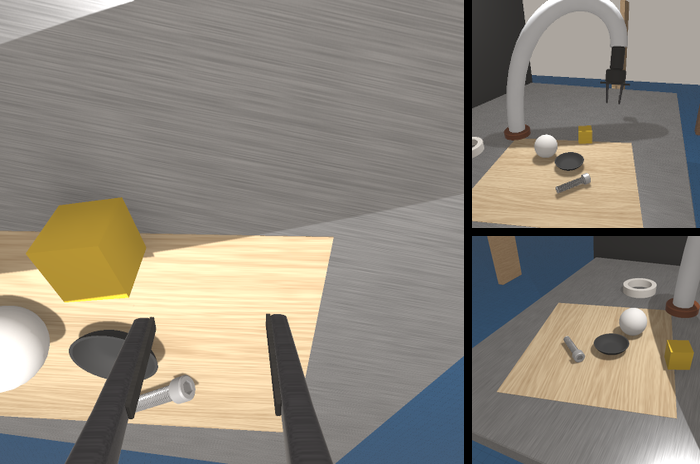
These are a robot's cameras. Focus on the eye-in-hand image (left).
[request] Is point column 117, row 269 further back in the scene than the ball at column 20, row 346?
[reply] No
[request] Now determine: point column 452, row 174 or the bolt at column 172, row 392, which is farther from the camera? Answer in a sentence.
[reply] As for point column 452, row 174 and the bolt at column 172, row 392, the farther away is the bolt at column 172, row 392.
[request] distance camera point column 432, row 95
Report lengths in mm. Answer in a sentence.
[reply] Measured from the camera, point column 432, row 95 is 173 mm away.
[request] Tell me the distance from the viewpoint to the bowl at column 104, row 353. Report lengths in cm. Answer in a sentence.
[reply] Relative to the camera, the bowl at column 104, row 353 sits at a depth of 34.6 cm.
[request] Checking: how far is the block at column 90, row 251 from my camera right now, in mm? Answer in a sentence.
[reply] The distance from the camera to the block at column 90, row 251 is 196 mm.
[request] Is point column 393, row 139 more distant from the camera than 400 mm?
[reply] No
